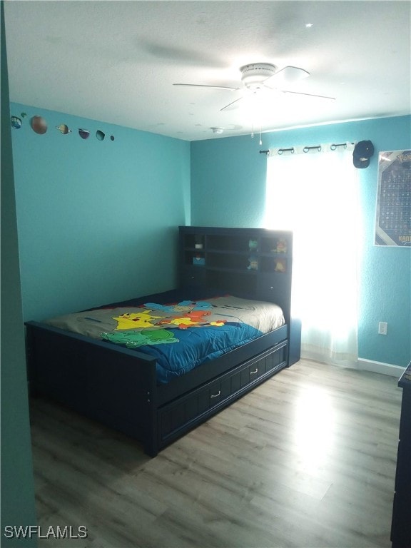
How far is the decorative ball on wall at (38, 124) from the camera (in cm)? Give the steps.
Edge pixels: (39, 115), (39, 134)
Actual span ~ 15.5 cm
Span in pixels = 134 - 115 = 19 px
Focal length ~ 390 px
Depth = focal length * actual span / span in pixels = 390 * 15.5 / 19 = 318.2 cm
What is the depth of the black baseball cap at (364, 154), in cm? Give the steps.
Edge pixels: (363, 140), (363, 169)
Actual span ~ 26.1 cm
Span in pixels = 169 - 140 = 29 px
Depth = focal length * actual span / span in pixels = 390 * 26.1 / 29 = 351.0 cm
